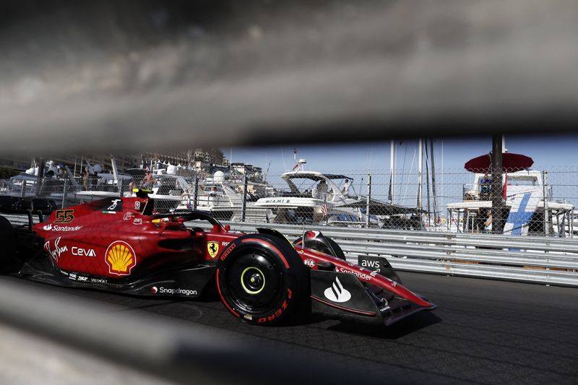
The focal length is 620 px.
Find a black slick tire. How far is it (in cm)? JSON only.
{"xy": [262, 279], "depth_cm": 459.6}
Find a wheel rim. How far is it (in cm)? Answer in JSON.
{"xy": [254, 282], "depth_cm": 461.5}
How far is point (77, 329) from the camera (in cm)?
209.3
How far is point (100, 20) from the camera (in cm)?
206.0
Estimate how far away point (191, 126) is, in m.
1.978
